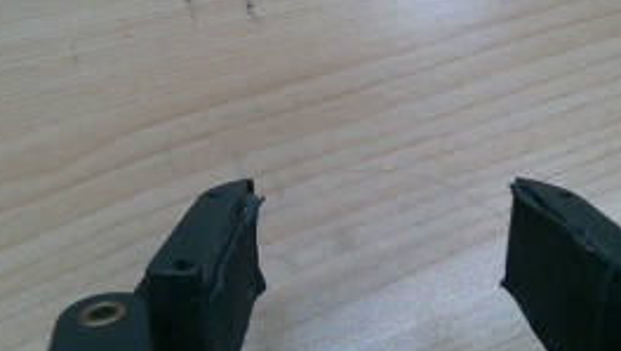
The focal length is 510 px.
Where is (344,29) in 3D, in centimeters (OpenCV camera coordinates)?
(1.3, -5.3, 18.6)

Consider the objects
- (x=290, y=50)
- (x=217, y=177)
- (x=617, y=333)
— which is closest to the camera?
(x=617, y=333)

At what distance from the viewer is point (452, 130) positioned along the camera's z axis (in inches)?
6.31

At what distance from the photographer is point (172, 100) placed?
0.168m

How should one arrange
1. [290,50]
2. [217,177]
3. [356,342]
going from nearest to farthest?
[356,342] < [217,177] < [290,50]

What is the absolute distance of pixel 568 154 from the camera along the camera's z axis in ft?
0.509

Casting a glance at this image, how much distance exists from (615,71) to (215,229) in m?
0.159

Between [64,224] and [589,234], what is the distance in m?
0.130

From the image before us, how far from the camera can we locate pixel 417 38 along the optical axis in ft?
0.599

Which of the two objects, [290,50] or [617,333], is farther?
[290,50]

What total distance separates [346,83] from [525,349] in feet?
0.319

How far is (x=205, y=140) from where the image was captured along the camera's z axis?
0.160m

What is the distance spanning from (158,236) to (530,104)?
0.405 ft

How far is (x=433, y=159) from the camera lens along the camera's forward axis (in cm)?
15.4

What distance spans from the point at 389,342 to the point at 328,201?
0.043 meters

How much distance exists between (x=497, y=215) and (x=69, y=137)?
0.131m

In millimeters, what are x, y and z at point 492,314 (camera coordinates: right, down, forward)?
(47, 36, 128)

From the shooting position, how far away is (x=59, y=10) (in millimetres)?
193

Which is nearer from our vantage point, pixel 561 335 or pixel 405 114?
pixel 561 335

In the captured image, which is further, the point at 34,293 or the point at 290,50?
the point at 290,50

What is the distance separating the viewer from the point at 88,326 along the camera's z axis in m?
0.065

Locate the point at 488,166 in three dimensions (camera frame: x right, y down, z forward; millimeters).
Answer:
(54, -3, 153)

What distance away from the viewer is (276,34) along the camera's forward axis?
0.606ft
